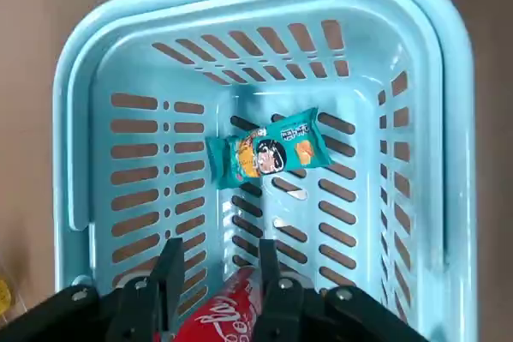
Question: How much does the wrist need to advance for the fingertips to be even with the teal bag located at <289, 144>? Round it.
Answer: 15 centimeters

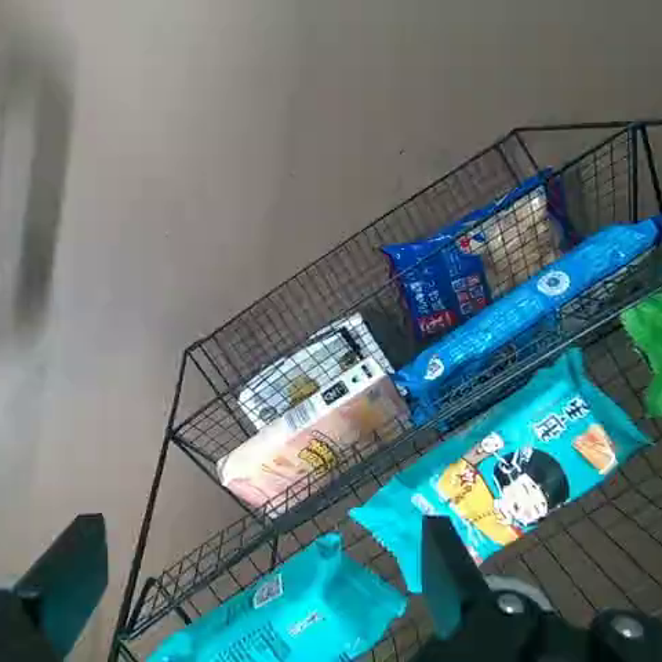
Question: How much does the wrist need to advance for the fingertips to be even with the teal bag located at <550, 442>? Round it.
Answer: 7 centimeters

